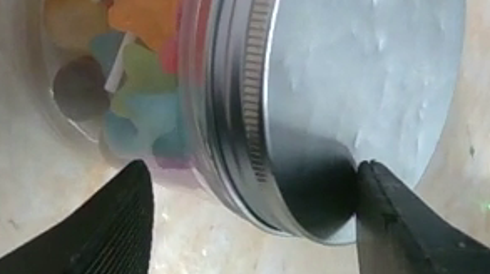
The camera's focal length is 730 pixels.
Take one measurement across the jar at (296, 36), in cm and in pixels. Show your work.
True span ~ 9.8 cm
Edge pixels: (37, 25), (461, 44)
Span in the image = sqrt((461 - 37)**2 + (44 - 25)**2) = 424 px
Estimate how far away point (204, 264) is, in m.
0.224
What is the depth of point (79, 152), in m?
0.180
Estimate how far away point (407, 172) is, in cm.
16.1
